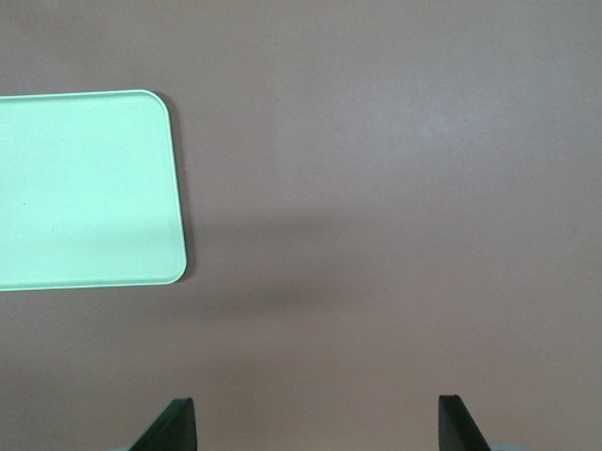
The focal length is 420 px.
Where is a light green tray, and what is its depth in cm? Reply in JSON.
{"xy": [91, 206], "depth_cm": 57.8}
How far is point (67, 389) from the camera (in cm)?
64.2
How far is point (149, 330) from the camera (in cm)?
61.9
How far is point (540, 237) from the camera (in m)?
0.576
